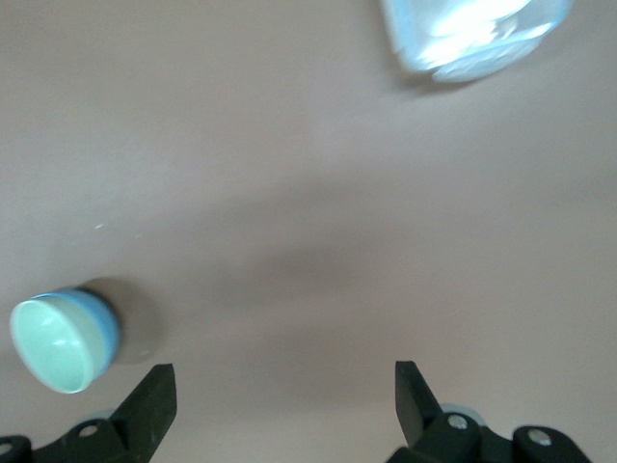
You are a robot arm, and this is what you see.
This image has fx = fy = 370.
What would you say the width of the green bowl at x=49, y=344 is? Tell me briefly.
I'd estimate 0.132 m.
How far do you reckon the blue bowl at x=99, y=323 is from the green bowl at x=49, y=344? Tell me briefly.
About 0.092 m, straight-line.
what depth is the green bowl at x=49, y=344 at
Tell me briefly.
The depth is 0.507 m.
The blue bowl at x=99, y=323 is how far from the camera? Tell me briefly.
I'd say 0.485 m.
